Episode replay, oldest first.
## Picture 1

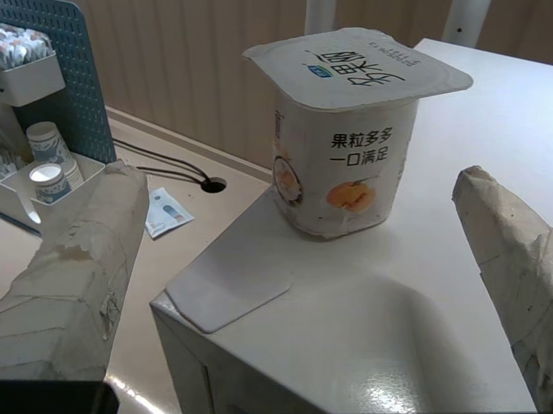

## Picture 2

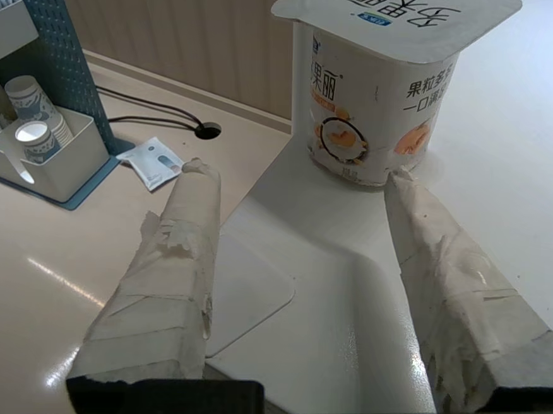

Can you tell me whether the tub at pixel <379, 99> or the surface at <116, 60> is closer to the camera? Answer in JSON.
{"result": "tub at pixel <379, 99>"}
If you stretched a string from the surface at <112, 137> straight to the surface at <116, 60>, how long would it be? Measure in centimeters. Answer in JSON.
{"result_cm": 34.9}
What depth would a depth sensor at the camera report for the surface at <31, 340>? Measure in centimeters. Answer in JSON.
{"result_cm": 60.4}
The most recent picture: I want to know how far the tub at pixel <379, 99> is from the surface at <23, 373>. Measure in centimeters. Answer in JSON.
{"result_cm": 65.1}
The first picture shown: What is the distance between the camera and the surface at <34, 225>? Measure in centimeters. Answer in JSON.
{"result_cm": 79.5}
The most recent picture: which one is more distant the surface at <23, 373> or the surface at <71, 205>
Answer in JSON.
{"result": "surface at <71, 205>"}
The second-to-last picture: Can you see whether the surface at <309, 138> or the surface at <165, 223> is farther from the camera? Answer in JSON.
{"result": "surface at <165, 223>"}
